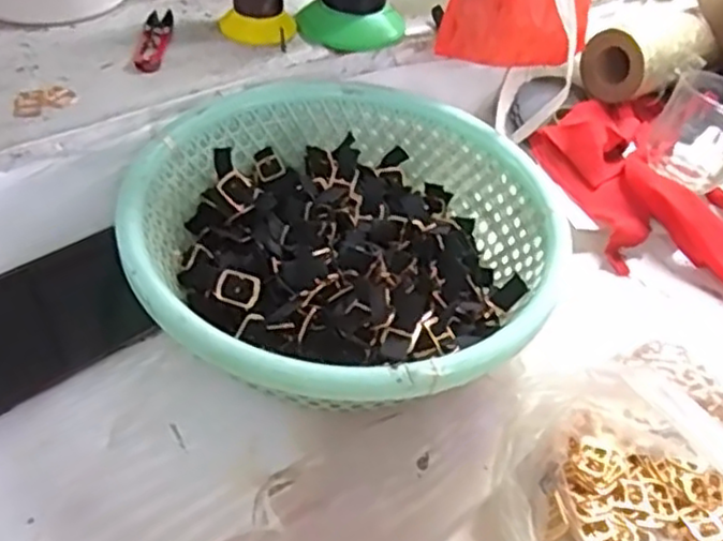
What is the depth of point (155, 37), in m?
0.563
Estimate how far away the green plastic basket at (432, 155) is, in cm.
49.3
